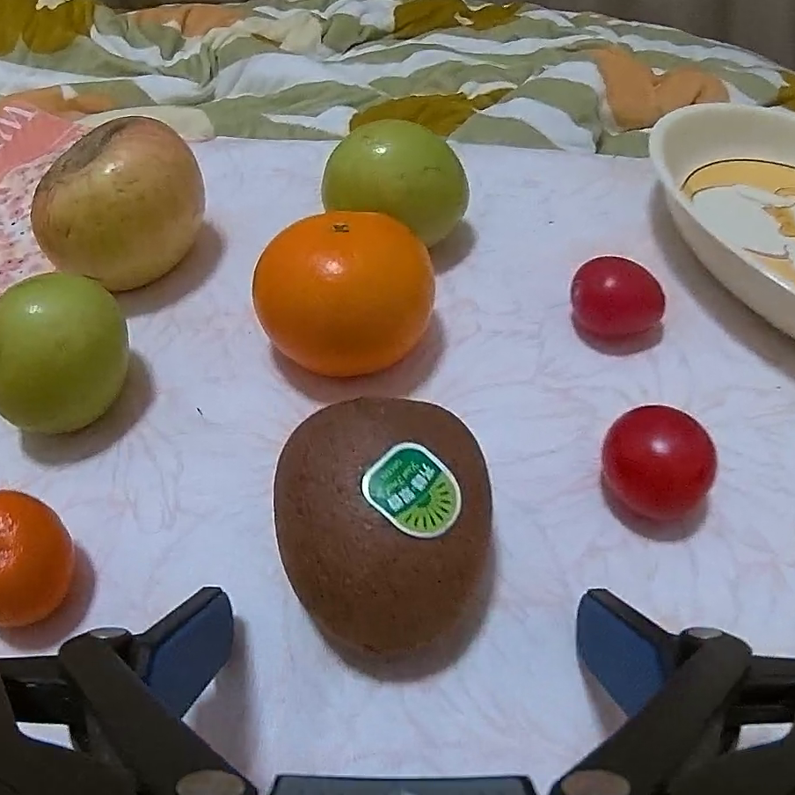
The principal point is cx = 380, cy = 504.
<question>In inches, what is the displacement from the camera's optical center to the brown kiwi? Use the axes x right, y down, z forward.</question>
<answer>(-0.1, 1.2, 5.4)</answer>
